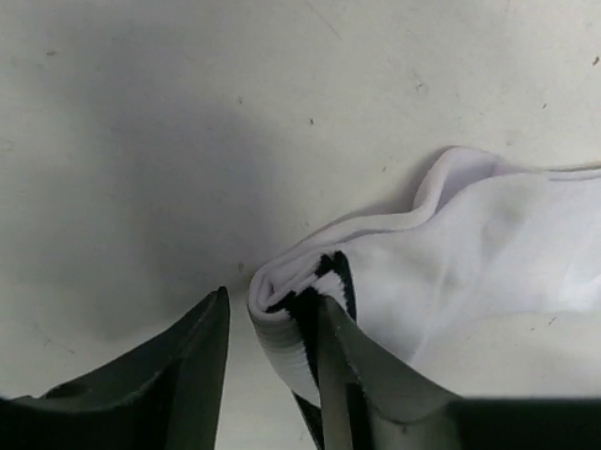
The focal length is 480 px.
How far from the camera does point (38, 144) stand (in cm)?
10.6

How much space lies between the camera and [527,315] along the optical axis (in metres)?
0.267

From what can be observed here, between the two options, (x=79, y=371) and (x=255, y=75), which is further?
(x=79, y=371)

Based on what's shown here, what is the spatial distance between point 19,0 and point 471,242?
16.5 centimetres

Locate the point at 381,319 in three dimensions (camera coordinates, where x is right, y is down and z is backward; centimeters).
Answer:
(3.2, 3.7, -18.9)

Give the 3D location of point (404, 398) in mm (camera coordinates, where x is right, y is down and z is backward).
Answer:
(16, 27, -73)

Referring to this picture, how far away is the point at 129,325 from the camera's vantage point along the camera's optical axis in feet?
0.482

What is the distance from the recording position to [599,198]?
0.721ft

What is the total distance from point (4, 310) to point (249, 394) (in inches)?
4.05

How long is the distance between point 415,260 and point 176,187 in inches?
3.76

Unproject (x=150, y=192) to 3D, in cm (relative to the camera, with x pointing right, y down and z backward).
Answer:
(-3.9, -0.8, -12.4)

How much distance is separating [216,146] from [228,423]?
0.222 feet

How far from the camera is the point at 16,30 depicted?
0.093m

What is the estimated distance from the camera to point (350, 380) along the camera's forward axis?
0.084m

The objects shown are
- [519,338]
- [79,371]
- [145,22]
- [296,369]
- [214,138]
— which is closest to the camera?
[145,22]

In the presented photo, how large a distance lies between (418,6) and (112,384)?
0.116 m

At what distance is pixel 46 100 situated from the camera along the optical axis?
10.2cm

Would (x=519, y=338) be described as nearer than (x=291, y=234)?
No

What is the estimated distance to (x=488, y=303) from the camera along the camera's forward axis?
0.230 meters

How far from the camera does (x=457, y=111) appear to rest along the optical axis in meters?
0.156

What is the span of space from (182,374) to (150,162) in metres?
0.057

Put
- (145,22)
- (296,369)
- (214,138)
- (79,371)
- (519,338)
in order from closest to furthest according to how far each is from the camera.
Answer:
(145,22) < (214,138) < (79,371) < (296,369) < (519,338)

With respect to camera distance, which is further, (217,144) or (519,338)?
(519,338)
